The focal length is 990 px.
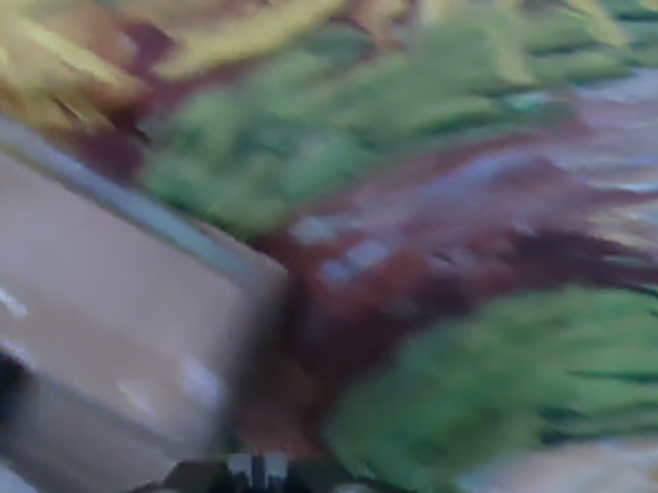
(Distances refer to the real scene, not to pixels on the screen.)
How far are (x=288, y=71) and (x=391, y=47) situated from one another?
0.158 ft

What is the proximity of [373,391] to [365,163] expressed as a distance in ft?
0.342

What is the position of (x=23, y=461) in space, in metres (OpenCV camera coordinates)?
(-0.101, 0.071, 0.328)

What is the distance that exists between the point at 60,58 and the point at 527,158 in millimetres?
221

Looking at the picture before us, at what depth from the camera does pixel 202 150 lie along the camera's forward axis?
456 mm

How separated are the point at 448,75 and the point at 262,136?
0.293 feet

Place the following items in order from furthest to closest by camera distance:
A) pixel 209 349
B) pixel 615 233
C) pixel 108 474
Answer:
1. pixel 615 233
2. pixel 108 474
3. pixel 209 349

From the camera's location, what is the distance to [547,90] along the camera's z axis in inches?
17.64

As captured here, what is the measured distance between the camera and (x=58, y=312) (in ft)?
0.982

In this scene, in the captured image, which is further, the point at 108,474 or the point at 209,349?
the point at 108,474

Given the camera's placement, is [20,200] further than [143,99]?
No

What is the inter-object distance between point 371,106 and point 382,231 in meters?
0.057

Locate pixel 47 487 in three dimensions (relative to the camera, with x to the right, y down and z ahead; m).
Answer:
(-0.091, 0.078, 0.321)

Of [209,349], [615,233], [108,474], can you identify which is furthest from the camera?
[615,233]

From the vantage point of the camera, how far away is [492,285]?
45.4 centimetres

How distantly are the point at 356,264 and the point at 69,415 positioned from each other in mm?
170

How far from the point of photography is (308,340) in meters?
0.458

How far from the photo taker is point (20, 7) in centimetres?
45.6

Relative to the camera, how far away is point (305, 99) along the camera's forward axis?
17.83 inches

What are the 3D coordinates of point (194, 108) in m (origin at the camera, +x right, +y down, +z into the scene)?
(-0.063, -0.064, 0.455)

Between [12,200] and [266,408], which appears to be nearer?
[12,200]

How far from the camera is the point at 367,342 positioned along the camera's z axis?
457 mm

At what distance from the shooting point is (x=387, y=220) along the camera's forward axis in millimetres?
454
